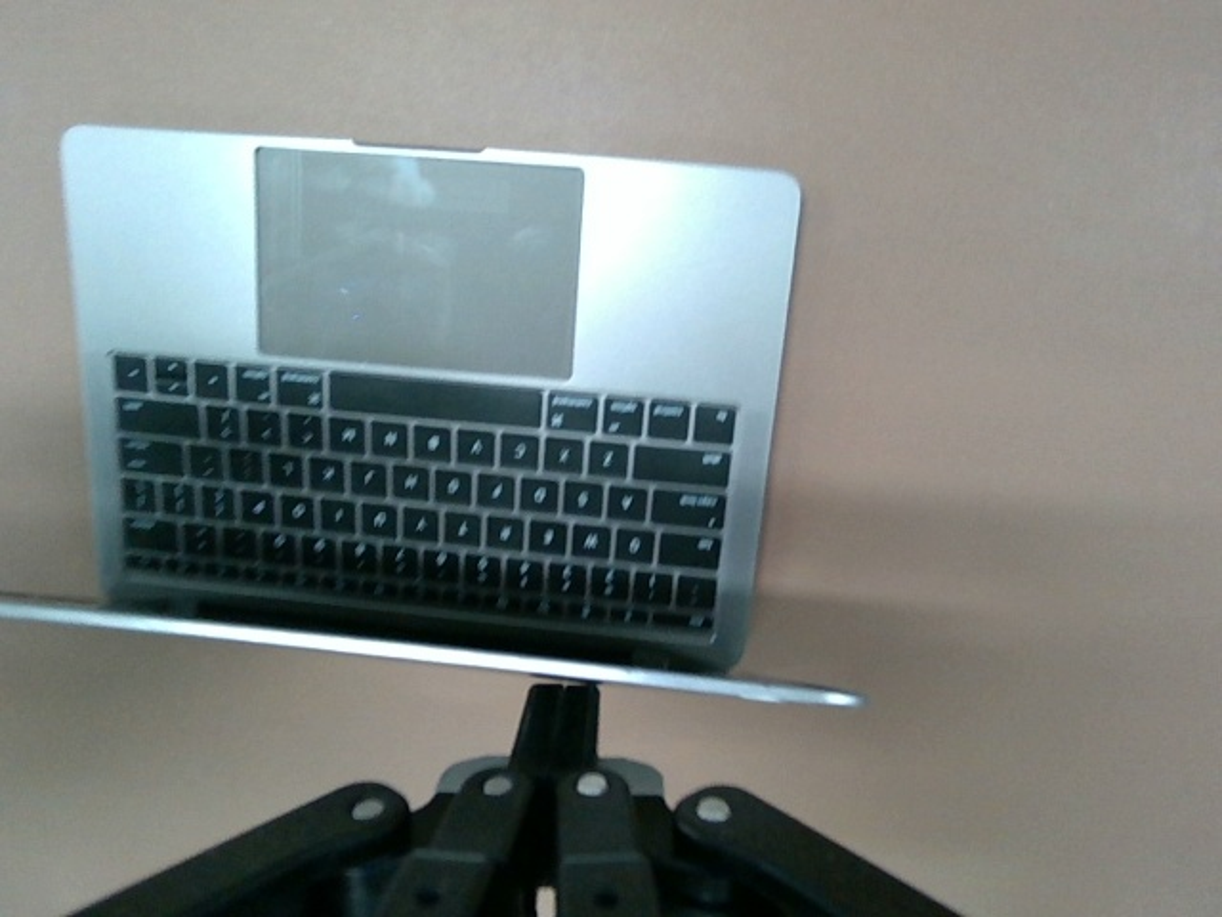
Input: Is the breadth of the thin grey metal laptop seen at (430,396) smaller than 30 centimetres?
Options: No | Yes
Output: Yes
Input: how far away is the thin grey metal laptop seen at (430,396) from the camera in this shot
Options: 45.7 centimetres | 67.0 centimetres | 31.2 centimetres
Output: 31.2 centimetres
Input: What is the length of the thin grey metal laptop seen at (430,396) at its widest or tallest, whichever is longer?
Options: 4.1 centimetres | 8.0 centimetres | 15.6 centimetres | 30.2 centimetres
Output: 30.2 centimetres
